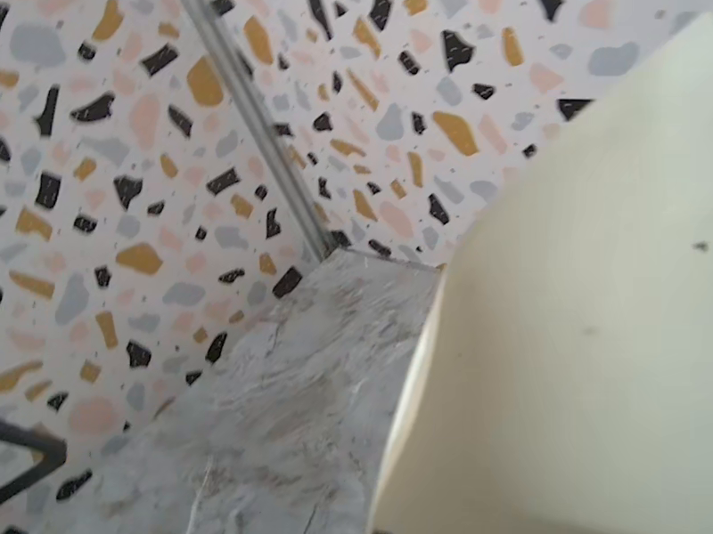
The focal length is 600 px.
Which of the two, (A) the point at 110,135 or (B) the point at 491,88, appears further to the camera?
(A) the point at 110,135

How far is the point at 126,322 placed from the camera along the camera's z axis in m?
0.853

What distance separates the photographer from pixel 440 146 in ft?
2.233

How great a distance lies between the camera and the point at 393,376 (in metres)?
0.677

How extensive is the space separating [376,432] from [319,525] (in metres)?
0.102

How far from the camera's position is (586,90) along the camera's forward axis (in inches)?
19.97

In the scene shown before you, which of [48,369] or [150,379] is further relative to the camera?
[150,379]

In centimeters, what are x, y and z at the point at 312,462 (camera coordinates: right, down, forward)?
(-4.5, 18.6, 63.0)

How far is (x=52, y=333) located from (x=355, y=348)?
401 mm

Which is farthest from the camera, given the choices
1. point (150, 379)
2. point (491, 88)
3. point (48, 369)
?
point (150, 379)

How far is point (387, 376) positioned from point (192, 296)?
0.364 meters

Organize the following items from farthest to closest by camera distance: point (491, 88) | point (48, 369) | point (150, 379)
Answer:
point (150, 379) → point (48, 369) → point (491, 88)

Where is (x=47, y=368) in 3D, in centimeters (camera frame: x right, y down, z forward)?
(-40.3, 12.2, 80.1)

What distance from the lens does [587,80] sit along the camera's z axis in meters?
0.501

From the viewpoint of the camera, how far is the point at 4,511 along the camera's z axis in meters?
0.788

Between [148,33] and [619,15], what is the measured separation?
2.035ft

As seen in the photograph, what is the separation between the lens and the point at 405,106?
0.681 metres

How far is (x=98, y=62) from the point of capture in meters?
0.782

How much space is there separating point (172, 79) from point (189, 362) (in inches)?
15.37

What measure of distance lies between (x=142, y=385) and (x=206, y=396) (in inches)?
5.12

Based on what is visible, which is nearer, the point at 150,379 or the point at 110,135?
the point at 110,135

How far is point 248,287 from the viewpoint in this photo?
0.958 m

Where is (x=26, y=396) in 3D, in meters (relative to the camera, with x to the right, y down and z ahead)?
(-0.425, 0.154, 0.790)
